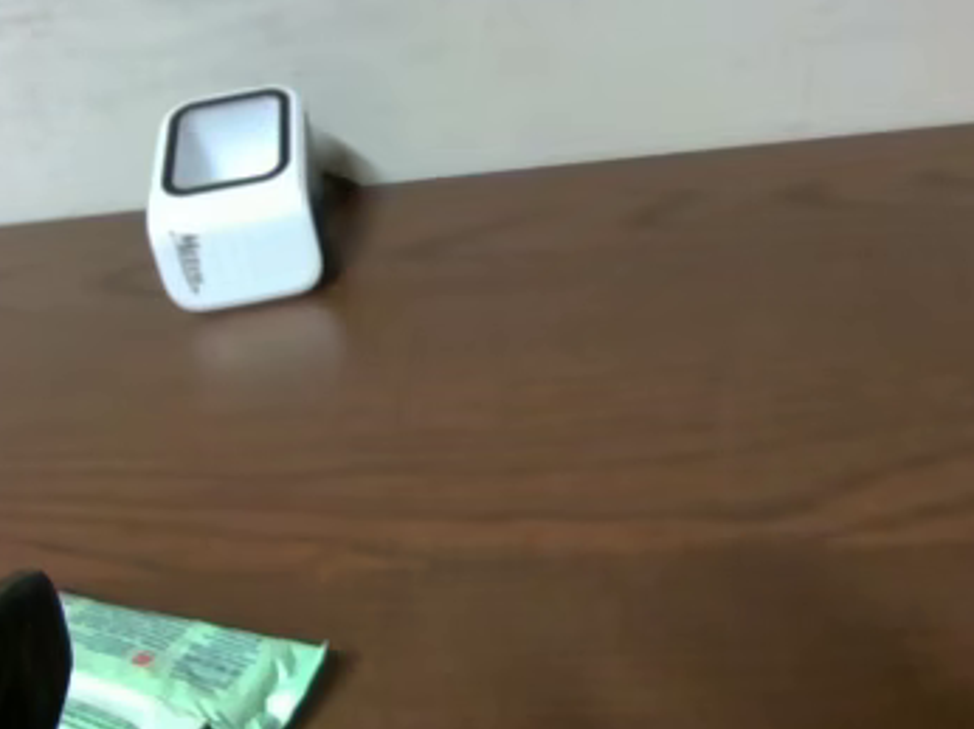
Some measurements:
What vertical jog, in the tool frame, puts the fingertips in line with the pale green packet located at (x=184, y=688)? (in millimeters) 130 millimeters down
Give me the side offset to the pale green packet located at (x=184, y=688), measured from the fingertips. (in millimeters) 95 millimeters to the left
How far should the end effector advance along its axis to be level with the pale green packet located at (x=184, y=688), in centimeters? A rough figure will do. About 12 centimeters
